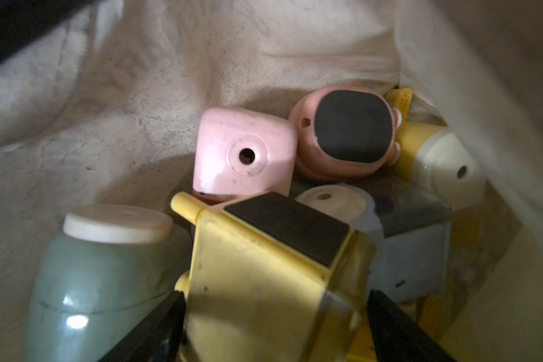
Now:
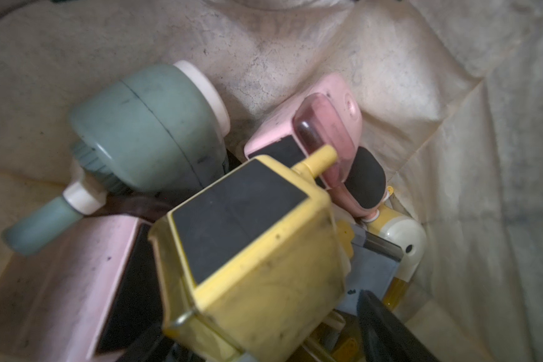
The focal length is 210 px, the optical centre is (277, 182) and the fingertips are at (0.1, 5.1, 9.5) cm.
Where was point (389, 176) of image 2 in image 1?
[395, 80]
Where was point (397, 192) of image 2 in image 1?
[417, 92]
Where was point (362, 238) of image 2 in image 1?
[378, 231]
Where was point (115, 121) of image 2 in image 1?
[46, 346]
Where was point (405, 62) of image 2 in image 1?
out of view
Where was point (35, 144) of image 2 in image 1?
out of view
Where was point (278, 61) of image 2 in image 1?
[160, 103]
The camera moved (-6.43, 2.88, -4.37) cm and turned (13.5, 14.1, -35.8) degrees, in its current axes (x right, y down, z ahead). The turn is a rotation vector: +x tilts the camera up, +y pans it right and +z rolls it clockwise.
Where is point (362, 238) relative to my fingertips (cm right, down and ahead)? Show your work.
Same point in image 1: (378, 231)
Lens distortion: small
Without the rotation = (378, 231) rotated by (-13.5, -14.1, 35.8) degrees = (267, 318)
Shift in x = 267 - 362 = -95 px
Pixels from centre = 267 - 277 = -10 px
Depth = (focal length × move right - pixels from centre × move ahead) / shift = (210 × (-6.43) - (-10) × (-4.37)) / (-95) = (-1350.3 - 43.7) / (-95) = -1394 / (-95) = 14.7 cm
Right of the camera ≈ 5.9 cm
Down from the camera ≈ 3.7 cm
Offset = (right, down, depth) - fingertips = (5.9, 3.7, 14.7) - (0.1, 5.1, 9.5) = (5.8, -1.4, 5.2) cm
Between the fingers? no
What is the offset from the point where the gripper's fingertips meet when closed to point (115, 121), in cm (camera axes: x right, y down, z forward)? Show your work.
Same point in image 1: (46, 346)
Lens distortion: small
Without the rotation = (46, 346) rotated by (-13.5, -14.1, 35.8) degrees = (-331, 219)
Shift in x = -331 - 115 = -446 px
Pixels from centre = -331 - 277 = -608 px
Depth = (focal length × move right - pixels from centre × move ahead) / shift = (210 × (-6.43) - (-608) × (-4.37)) / (-446) = (-1350.3 - 2656.96) / (-446) = -4007.26 / (-446) = 9.0 cm
Right of the camera = (x - centre x) × depth / focal length = (115 - 277) × 9.0 / 210 = -6.9 cm
Down from the camera = (y - centre y) × depth / focal length = (121 - 182) × 9.0 / 210 = -2.6 cm
Offset = (right, down, depth) - fingertips = (-6.9, -2.6, 9.0) - (0.1, 5.1, 9.5) = (-7.0, -7.7, -0.5) cm
Between the fingers? no
